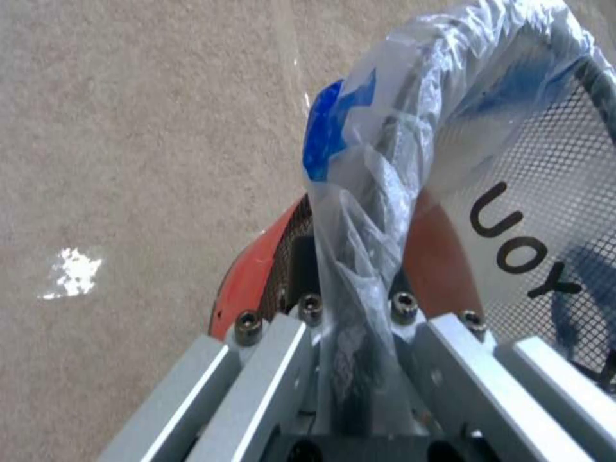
### Distance from the spot at column 66, row 63 to the spot at column 72, row 359 (centimeters)?
28.0 centimeters.

### Depth of the spot at column 72, row 359 from the viewer (centimeters)?
33.2 centimeters.

### How far would I have to move to get from the spot at column 288, row 187 to the spot at column 42, row 108 in a straight line (centimeters)?
32.0 centimeters.

### distance camera the spot at column 288, row 187
Use centimeters.
49.6 centimeters.

### Distance of the spot at column 131, row 232 from the lens (centimeters)?
38.5 centimeters.

### How far is the spot at column 42, row 108 from where the picture was taken (centimeters)?
37.6 centimeters.

